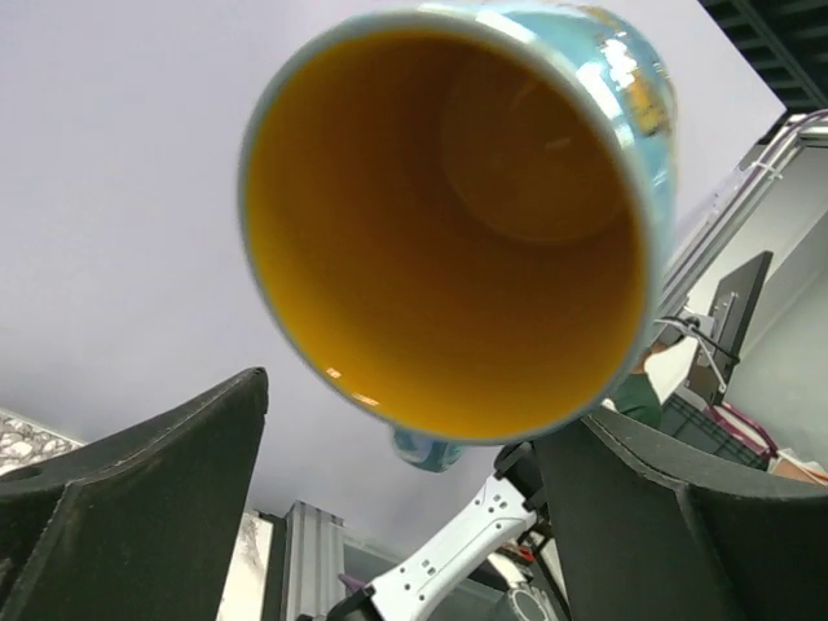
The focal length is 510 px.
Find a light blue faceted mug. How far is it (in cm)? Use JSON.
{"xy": [458, 167], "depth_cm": 16.5}
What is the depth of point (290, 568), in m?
0.711
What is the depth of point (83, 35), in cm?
56.2
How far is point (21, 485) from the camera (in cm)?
6.7
